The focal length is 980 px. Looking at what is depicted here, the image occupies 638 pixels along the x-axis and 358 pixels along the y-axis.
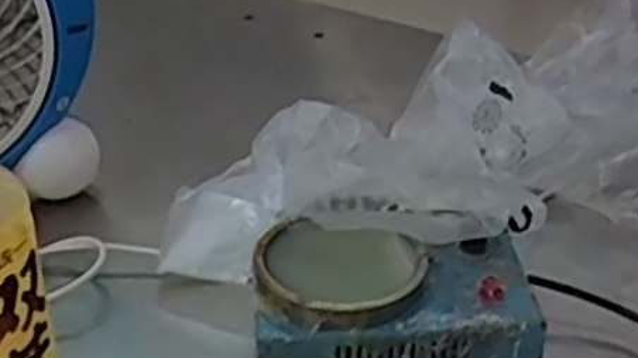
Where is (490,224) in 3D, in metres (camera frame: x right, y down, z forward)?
(0.094, 0.025, 0.529)

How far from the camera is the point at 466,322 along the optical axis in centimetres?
50.3

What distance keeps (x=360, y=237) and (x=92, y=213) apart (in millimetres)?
245

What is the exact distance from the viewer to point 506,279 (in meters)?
0.533

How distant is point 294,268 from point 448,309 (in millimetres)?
96

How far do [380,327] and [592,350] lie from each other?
14.8 centimetres

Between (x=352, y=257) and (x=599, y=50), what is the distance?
0.274 meters

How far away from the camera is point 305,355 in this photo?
0.496 metres

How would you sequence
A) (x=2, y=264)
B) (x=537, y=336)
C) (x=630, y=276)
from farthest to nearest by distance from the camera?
(x=630, y=276) > (x=537, y=336) > (x=2, y=264)

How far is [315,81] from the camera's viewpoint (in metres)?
0.949

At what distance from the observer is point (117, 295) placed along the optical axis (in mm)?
591

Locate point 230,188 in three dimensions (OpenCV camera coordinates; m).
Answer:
(-0.054, 0.006, 0.607)

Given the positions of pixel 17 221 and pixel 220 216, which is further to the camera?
pixel 220 216

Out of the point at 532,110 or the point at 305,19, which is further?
the point at 305,19

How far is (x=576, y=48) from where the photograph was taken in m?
0.703

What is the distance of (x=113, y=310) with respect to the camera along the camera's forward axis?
1.914 ft

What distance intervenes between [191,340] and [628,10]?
37.9 centimetres

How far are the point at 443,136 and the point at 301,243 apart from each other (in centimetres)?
10.9

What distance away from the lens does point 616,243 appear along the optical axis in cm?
63.5

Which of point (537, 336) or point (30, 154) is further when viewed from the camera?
point (30, 154)

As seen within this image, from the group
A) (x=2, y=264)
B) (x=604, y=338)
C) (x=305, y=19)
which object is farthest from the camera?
(x=305, y=19)

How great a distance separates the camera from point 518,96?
2.149 ft

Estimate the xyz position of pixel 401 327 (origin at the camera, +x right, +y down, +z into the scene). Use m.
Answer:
(0.043, 0.077, 0.500)
